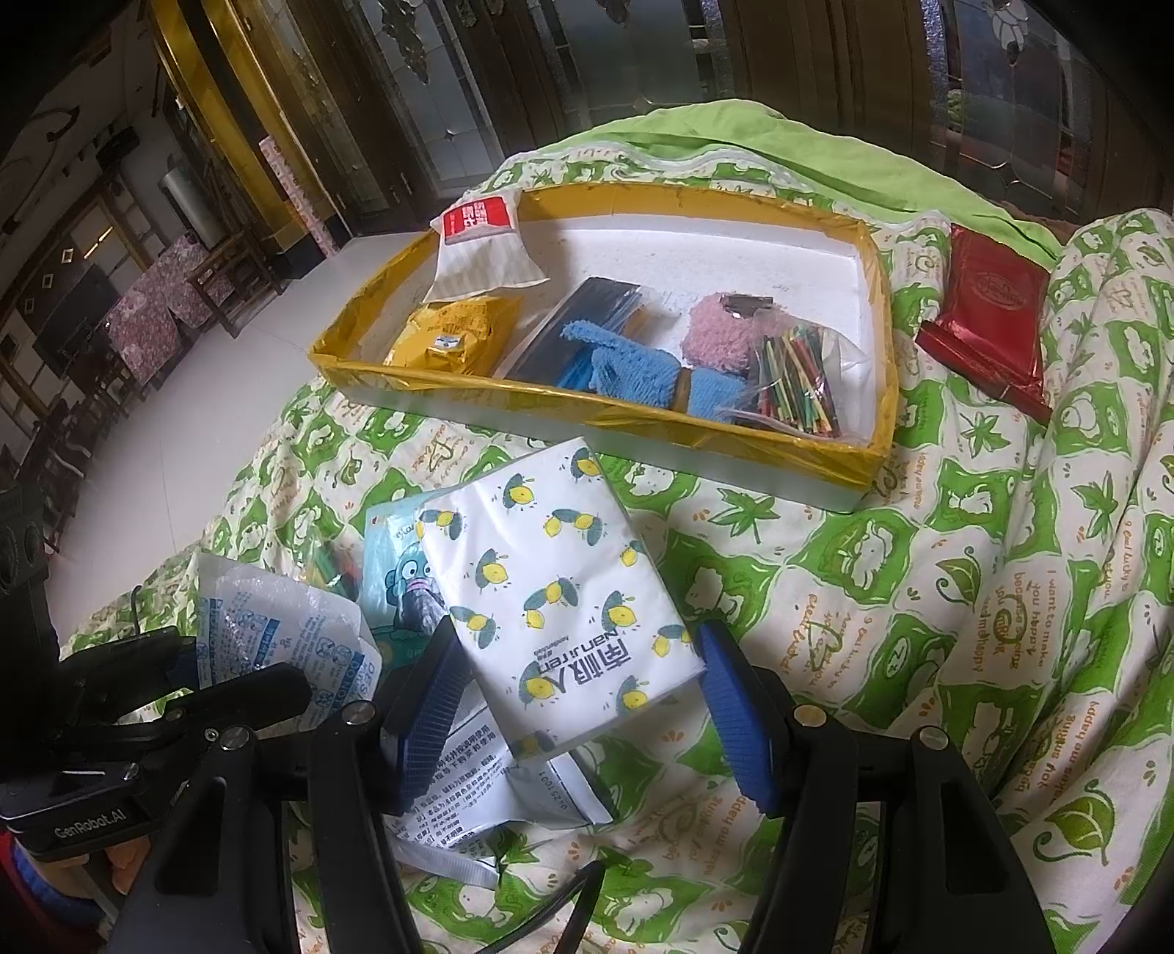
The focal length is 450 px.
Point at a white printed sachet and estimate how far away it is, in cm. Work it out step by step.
Location: (572, 634)
Edge pixels: (463, 643), (645, 552)
Apparent size = √((645 - 463)² + (643 - 552)²) = 203 px
Real size ≈ 5.2 cm
Distance from the camera = focal length × real size / apparent size = 450 × 5.2 / 203 = 11.5 cm
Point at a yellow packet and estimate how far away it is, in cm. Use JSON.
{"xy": [446, 336], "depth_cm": 21.5}
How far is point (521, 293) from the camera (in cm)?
23.9
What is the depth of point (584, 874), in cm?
10.9
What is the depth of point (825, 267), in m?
0.214
